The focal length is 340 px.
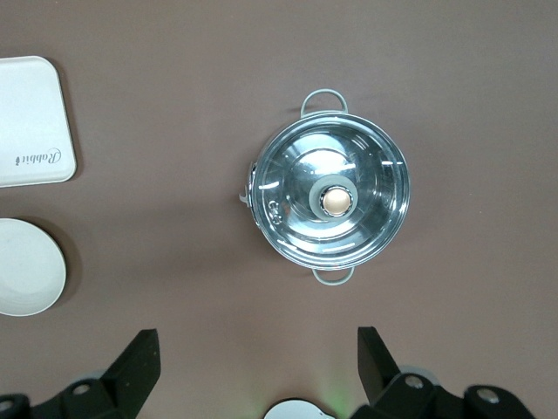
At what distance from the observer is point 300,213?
59.4cm

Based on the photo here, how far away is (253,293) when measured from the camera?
679 mm

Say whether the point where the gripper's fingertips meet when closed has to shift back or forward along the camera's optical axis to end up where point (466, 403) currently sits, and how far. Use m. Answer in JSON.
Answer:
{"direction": "back", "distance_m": 0.066}

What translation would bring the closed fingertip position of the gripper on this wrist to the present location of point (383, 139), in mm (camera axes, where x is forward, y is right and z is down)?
(349, 166, -169)

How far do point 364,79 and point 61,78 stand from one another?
0.540 m

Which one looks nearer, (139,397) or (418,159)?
(139,397)

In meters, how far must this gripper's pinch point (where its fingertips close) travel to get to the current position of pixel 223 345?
0.590

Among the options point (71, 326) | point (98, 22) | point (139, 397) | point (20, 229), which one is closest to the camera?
point (139, 397)

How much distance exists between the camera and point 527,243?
66.2cm

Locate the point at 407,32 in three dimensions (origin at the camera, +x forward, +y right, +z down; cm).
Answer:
(58.5, 22.1, -31.1)

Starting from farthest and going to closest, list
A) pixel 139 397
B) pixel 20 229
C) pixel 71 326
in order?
pixel 71 326, pixel 20 229, pixel 139 397

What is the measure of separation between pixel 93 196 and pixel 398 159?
553 millimetres

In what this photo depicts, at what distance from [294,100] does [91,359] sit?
670 millimetres

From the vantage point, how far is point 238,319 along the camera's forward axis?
2.263 ft

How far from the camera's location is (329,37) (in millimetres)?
586

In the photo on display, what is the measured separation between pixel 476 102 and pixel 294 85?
0.334 metres

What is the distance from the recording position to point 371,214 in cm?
56.7

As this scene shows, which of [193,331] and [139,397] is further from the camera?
[193,331]

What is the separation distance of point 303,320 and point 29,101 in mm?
658

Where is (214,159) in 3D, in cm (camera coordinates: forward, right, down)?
(62.7, -12.3, -9.6)

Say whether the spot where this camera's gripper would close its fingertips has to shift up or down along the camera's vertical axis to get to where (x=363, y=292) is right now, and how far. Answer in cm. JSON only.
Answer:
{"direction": "down", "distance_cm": 10.5}

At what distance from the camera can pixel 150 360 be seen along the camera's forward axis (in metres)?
0.138

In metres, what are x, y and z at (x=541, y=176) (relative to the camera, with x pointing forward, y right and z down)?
(0.636, 0.496, -0.065)

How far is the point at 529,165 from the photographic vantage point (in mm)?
632

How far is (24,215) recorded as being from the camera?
0.644 meters

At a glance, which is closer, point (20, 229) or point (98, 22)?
point (98, 22)

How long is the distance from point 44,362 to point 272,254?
538mm
